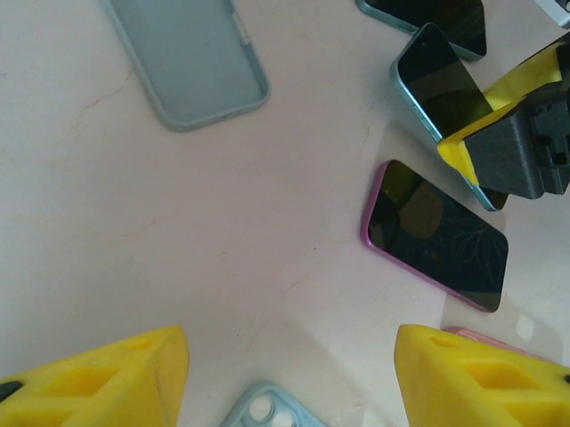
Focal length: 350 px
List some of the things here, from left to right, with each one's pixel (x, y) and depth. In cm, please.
- light blue phone case: [197, 65]; 21.6 cm
- light blue phone case: [265, 404]; 19.7 cm
- pink phone case: [377, 184]; 25.3 cm
- light blue phone case: [394, 76]; 23.6 cm
- light blue phone case: [396, 22]; 29.4 cm
- purple smartphone: [407, 221]; 25.5 cm

